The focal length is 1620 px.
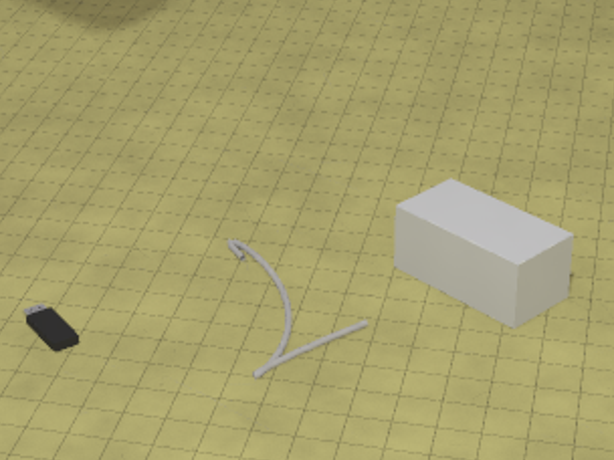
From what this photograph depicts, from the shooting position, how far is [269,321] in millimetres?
1054

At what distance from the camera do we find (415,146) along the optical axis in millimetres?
1266

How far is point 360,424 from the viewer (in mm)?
960

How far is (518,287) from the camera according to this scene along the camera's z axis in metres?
1.031

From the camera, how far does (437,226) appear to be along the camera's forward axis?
106.4cm

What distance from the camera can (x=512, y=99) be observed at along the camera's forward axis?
133.6 cm

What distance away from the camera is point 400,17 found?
1.487 meters

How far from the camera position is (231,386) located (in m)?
0.993

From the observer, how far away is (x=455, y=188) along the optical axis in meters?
1.105
